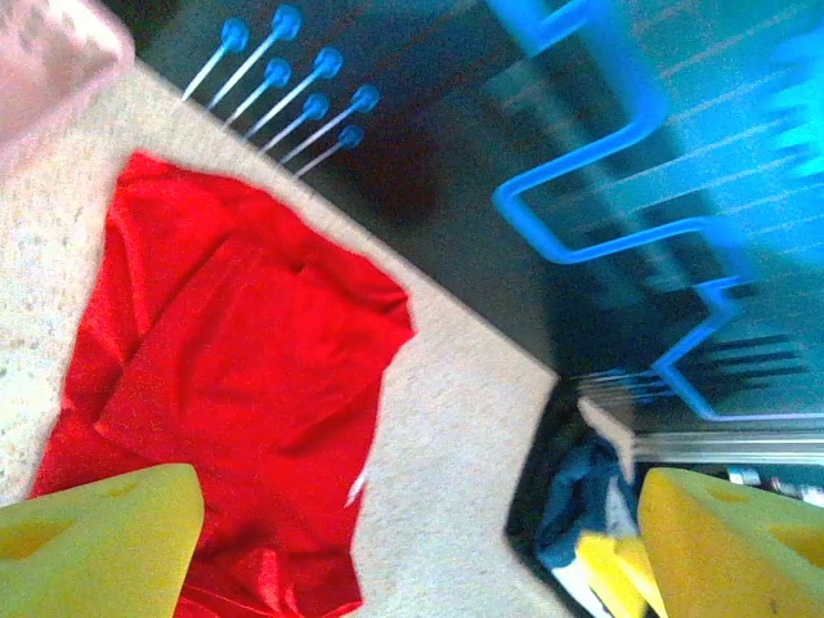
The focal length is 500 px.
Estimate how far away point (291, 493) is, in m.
0.39
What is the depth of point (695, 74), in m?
0.31
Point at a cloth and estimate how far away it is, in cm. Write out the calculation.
Pixel: (238, 340)
Edge pixels: (70, 360), (370, 442)
Size in the image = sqrt((370 - 70)^2 + (442 - 360)^2) = 311 px
Actual size ≈ 23.9 cm
Distance from the camera = focal length * actual size / size in the image = 500 * 23.9 / 311 = 38.4 cm
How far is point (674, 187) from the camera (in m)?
0.39
